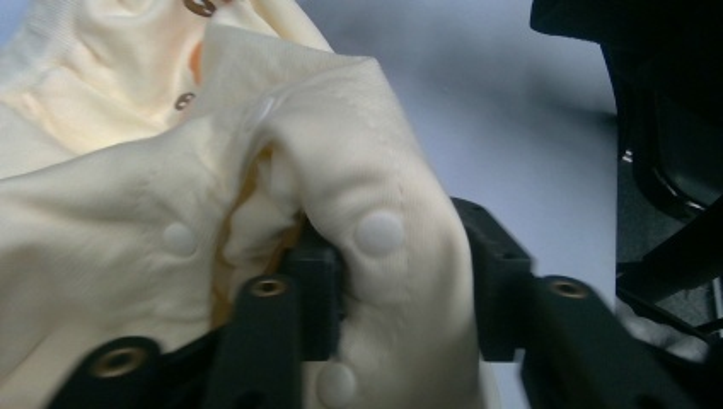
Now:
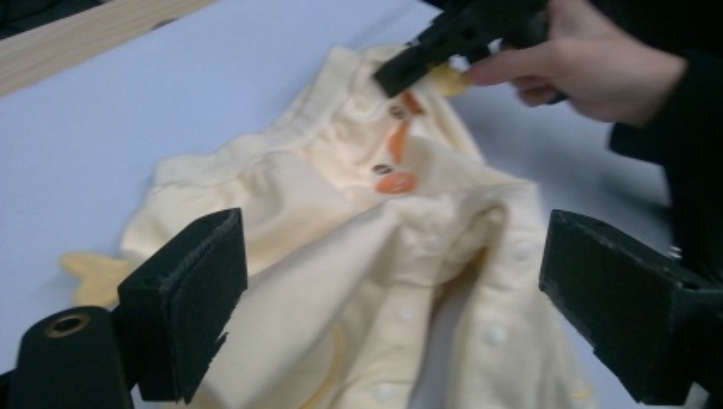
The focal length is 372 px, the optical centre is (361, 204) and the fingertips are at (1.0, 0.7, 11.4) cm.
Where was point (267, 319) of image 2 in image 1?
out of view
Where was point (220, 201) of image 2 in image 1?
out of view
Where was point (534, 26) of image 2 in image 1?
out of view
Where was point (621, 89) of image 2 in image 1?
out of view
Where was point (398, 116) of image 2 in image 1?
[203, 12]
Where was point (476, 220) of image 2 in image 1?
[258, 175]
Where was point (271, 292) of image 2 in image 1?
out of view
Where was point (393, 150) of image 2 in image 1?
[193, 67]
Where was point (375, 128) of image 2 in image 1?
[153, 35]
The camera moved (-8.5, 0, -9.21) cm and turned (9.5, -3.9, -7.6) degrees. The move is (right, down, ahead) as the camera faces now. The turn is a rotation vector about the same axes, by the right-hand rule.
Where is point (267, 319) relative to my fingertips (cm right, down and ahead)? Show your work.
In image 1: out of view, so can't triangulate
Depth by eye ≈ 15.6 cm
Right of the camera = (x - centre x) × depth / focal length = (267 - 361) × 15.6 / 372 = -3.9 cm
Down from the camera = (y - centre y) × depth / focal length = (319 - 204) × 15.6 / 372 = 4.8 cm
From the fingertips = (right, down, depth) - fingertips = (-3.9, 4.8, 15.6) - (1.0, 0.7, 11.4) = (-4.9, 4.1, 4.2) cm
Between the fingers? no
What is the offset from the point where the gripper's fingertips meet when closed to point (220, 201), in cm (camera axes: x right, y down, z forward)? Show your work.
In image 1: out of view, so can't triangulate
Depth by eye ≈ 23.8 cm
Right of the camera = (x - centre x) × depth / focal length = (220 - 361) × 23.8 / 372 = -9.0 cm
Down from the camera = (y - centre y) × depth / focal length = (201 - 204) × 23.8 / 372 = -0.2 cm
From the fingertips = (right, down, depth) - fingertips = (-9.0, -0.2, 23.8) - (1.0, 0.7, 11.4) = (-10.0, -0.9, 12.4) cm
Between the fingers? no
